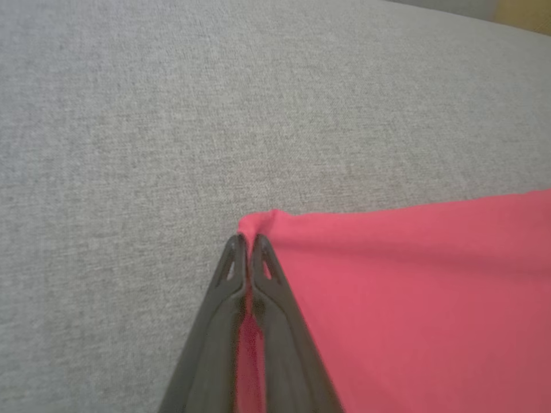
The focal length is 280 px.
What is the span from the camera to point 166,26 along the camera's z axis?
0.146 metres

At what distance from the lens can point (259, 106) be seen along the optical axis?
0.462 feet

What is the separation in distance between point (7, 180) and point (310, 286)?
0.409 feet

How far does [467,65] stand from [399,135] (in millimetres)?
108

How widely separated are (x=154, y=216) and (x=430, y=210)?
0.429 feet

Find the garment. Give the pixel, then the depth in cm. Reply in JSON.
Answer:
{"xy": [425, 286], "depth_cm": 13.1}

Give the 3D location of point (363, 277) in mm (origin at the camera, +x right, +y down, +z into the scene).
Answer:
(38, 31, 123)

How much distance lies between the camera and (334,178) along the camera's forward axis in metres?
0.138

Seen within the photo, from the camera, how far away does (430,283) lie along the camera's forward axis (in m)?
0.132

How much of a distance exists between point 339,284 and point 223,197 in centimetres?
6.1

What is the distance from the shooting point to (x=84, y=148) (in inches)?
4.25

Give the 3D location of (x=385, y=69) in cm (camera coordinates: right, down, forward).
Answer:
(6.8, -8.5, 18.2)

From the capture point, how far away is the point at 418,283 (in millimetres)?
130

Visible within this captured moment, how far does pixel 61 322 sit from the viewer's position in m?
0.085

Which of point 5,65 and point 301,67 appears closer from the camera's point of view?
point 5,65

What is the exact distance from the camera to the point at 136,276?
9.7 cm

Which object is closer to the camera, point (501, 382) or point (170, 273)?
point (170, 273)

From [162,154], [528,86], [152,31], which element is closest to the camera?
[162,154]
